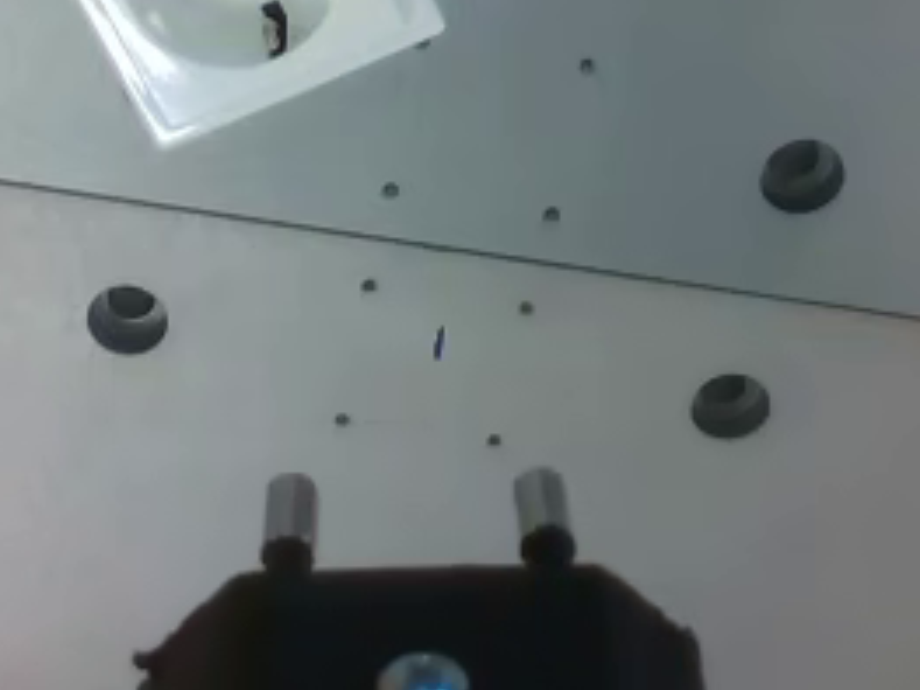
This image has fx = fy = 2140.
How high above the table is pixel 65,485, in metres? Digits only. 0.000
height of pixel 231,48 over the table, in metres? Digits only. 0.044
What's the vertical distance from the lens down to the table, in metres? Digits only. 0.411
